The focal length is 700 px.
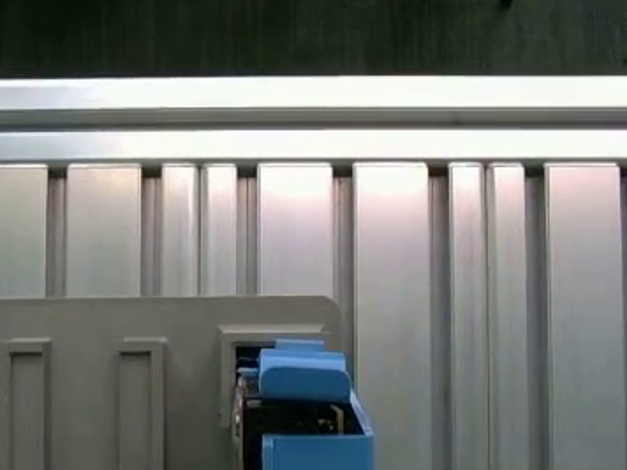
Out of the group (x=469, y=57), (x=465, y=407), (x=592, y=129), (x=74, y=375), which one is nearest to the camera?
(x=74, y=375)

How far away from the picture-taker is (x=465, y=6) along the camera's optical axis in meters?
1.226

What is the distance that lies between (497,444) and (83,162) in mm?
208

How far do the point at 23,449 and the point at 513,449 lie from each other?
0.199 metres

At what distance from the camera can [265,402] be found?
12.9 cm

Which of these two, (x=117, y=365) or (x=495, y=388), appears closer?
(x=117, y=365)

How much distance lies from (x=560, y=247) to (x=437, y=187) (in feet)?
0.186

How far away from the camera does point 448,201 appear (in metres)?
0.303

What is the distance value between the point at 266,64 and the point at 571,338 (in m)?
0.957

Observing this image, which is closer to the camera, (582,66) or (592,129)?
(592,129)

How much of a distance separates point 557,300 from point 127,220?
182 mm

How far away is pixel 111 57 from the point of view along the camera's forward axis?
115.9 cm

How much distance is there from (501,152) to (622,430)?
0.126 meters

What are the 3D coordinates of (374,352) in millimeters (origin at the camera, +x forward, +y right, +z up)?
(289, 25, -49)

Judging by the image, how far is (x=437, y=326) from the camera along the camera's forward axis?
0.295 meters

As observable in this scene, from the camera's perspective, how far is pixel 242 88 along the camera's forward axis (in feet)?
0.977

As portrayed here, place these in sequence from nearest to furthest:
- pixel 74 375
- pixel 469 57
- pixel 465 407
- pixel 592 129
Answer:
pixel 74 375
pixel 465 407
pixel 592 129
pixel 469 57

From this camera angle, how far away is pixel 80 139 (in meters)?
0.289

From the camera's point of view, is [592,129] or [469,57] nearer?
[592,129]

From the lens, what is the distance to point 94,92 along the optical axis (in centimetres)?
29.1

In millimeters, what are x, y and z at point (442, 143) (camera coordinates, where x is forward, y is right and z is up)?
(304, 53, 38)

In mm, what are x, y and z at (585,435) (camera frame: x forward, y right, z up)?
(293, 112, -83)

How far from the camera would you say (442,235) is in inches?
11.86
